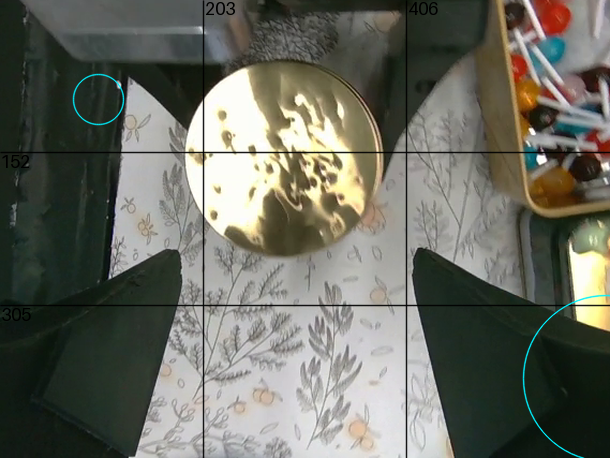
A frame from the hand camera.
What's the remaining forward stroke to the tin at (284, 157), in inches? 1.7
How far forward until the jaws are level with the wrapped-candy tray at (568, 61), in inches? 4.3
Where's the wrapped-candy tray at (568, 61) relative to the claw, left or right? right
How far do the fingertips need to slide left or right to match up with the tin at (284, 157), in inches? left: 0.2
